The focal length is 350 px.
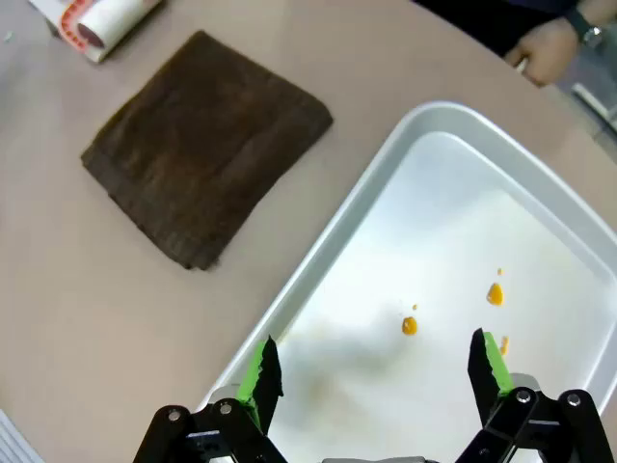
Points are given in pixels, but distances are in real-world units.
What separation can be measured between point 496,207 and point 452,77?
12.3cm

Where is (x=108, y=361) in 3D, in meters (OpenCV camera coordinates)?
(-0.154, 0.094, 0.238)

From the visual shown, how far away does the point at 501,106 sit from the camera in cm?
26.7

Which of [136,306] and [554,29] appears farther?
[554,29]

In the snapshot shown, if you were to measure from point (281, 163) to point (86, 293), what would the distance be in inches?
7.45

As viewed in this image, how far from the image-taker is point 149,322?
0.242m

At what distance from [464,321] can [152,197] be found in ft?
0.818

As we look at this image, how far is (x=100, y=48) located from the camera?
266 millimetres

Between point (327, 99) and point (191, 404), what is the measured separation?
25.8cm

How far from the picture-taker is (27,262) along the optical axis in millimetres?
253

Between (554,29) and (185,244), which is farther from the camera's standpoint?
(554,29)

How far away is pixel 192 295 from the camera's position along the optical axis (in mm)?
245

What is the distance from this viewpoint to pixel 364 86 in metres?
0.270

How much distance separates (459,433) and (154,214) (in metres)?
0.283

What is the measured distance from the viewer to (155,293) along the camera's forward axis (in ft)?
0.806

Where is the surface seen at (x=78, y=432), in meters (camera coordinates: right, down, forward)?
(-0.194, 0.164, 0.227)

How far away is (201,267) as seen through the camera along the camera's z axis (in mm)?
241

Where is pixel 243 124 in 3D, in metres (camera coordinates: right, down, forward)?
(-0.046, -0.090, 0.257)

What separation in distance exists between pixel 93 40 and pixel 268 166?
0.705 feet

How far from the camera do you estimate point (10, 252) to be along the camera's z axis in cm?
25.5

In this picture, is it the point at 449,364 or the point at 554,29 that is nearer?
the point at 449,364
